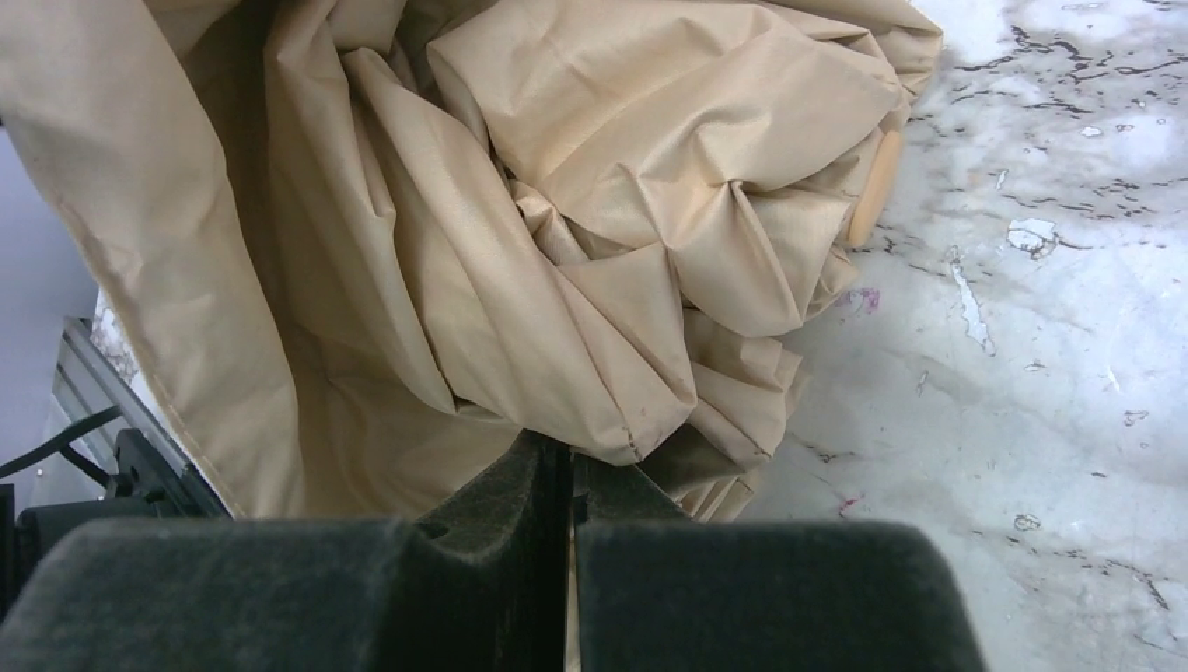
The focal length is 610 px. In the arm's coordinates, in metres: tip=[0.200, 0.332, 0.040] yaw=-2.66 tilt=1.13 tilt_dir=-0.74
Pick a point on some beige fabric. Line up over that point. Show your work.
Beige fabric: at (460, 220)
Going straight down, the gripper lands at: (576, 416)
Gap right in the image: about 0.018 m, after correcting for the viewing angle (in raw pixels, the point is left of the landing spot)
Gap up in the image: about 0.031 m
Image right, in the arm's axes = (cos(yaw), sin(yaw)) = (cos(-2.66), sin(-2.66)) = (-0.886, -0.463)
Image up, in the arm's axes = (-sin(yaw), cos(yaw)) = (0.463, -0.886)
Move = gap right * image right + gap up * image up = 0.018 * (-0.886, -0.463) + 0.031 * (0.463, -0.886) = (-0.002, -0.036) m
Goal = tip + move = (0.200, 0.332) + (-0.002, -0.036) = (0.198, 0.296) m
Distance to move = sqrt((-0.002)^2 + (-0.036)^2) = 0.036 m
Lined up before moving (within 0.02 m)? 0.036 >= 0.02, so no
